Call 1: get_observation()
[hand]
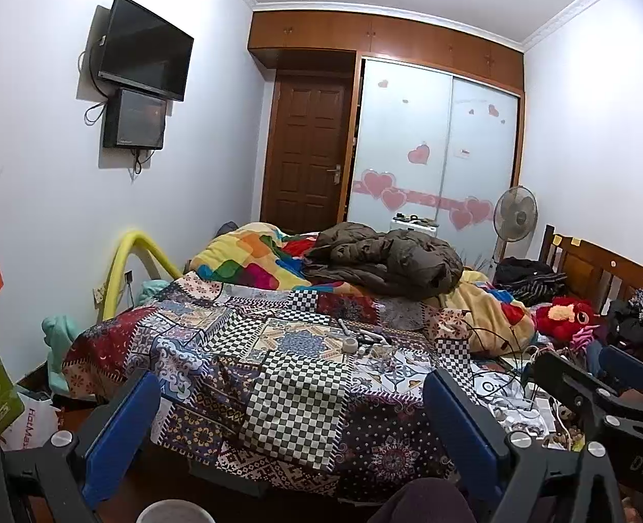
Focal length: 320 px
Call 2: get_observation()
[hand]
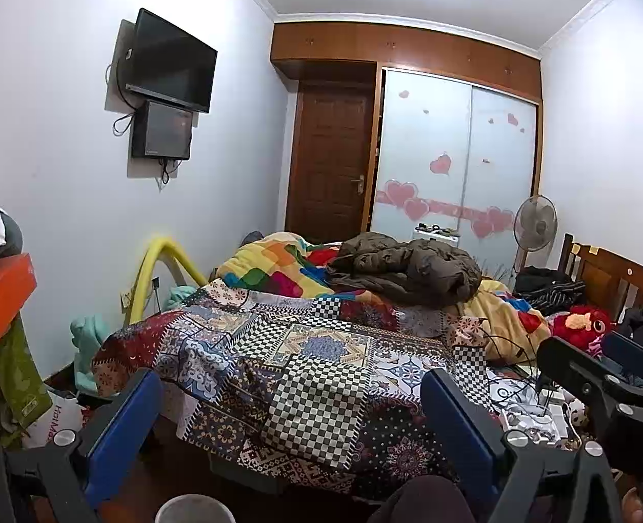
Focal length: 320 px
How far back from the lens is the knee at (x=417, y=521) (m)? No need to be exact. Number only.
0.3

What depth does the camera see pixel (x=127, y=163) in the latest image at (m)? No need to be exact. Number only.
1.3

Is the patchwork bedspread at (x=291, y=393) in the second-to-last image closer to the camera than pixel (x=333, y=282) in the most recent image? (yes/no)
Yes

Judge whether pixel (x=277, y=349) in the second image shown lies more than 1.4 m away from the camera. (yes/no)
No

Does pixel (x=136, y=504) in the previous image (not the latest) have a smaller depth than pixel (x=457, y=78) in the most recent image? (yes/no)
Yes

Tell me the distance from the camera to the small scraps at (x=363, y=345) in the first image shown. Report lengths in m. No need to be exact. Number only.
0.8

